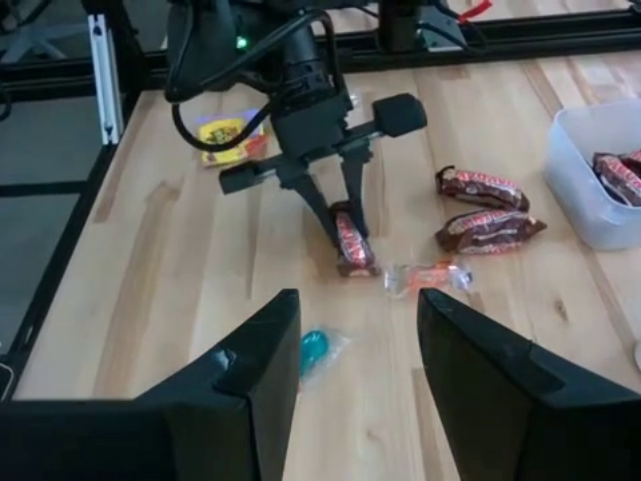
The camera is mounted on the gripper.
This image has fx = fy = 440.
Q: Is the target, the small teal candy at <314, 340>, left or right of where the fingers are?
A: left
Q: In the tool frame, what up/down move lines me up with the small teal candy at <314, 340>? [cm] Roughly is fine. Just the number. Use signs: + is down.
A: 14
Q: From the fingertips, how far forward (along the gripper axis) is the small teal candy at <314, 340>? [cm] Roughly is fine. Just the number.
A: 20
